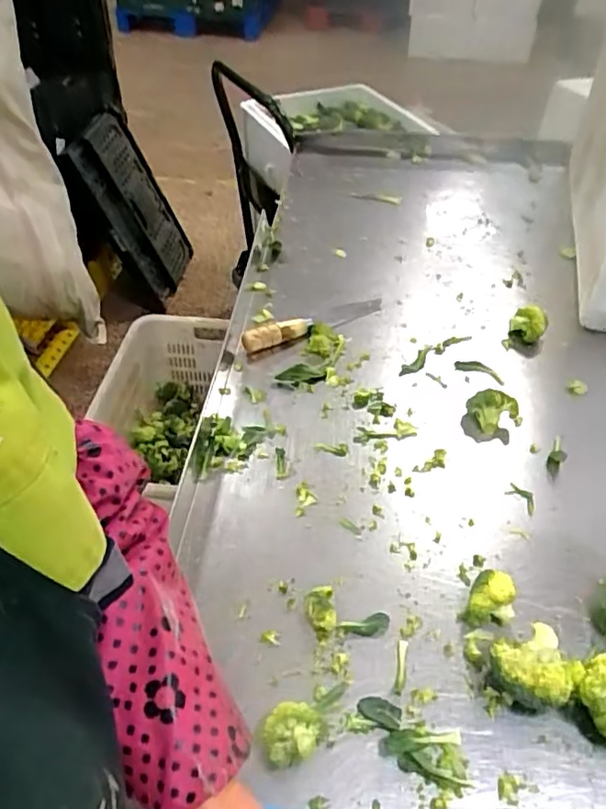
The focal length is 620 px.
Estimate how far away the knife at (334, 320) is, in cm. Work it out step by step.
Opposite edges: (242, 345), (380, 299)
Actual size across the view ~ 18.9 cm
Size in pixels = sqrt((380 - 242)**2 + (345 - 299)**2) = 145 px
Depth = focal length * actual size / size in pixels = 620 * 18.9 / 145 = 80.8 cm
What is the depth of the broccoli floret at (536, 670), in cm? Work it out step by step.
Opposite edges: (490, 674), (573, 674)
Actual size across the view ~ 6.4 cm
Size in pixels = 573 - 490 = 83 px
Depth = focal length * actual size / size in pixels = 620 * 6.4 / 83 = 47.8 cm
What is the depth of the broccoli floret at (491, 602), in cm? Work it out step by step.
Opposite edges: (487, 569), (487, 624)
Actual size across the view ~ 4.7 cm
Size in pixels = 624 - 569 = 55 px
Depth = focal length * actual size / size in pixels = 620 * 4.7 / 55 = 53.0 cm
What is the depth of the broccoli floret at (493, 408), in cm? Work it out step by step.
Opposite edges: (466, 412), (519, 412)
Actual size across the view ~ 5.9 cm
Size in pixels = 519 - 466 = 53 px
Depth = focal length * actual size / size in pixels = 620 * 5.9 / 53 = 69.0 cm
